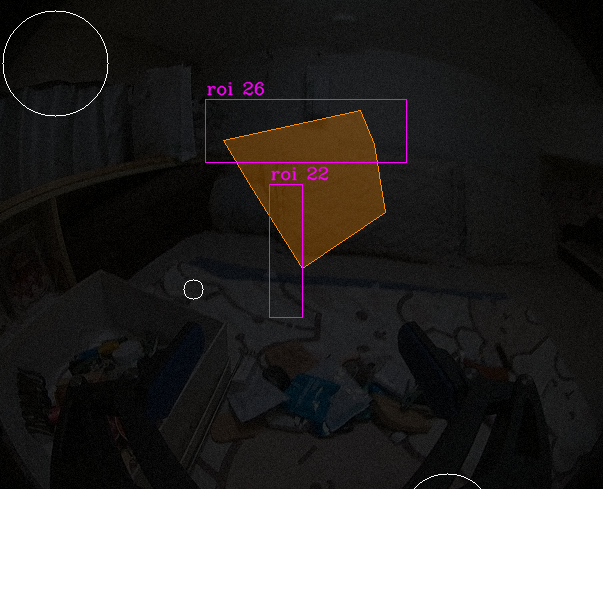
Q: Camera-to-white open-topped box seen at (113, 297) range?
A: 11.9 inches
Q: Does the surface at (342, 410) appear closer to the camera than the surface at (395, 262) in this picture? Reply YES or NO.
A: YES
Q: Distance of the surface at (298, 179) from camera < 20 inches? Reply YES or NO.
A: NO
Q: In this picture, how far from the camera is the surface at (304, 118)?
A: 41.5 inches
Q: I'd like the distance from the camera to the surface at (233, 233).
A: 35.1 inches
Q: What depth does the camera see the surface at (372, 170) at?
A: 28.4 inches
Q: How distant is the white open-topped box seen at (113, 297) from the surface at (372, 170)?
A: 31.5 inches
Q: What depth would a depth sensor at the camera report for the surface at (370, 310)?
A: 17.6 inches
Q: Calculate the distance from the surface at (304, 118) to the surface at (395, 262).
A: 34.1 inches
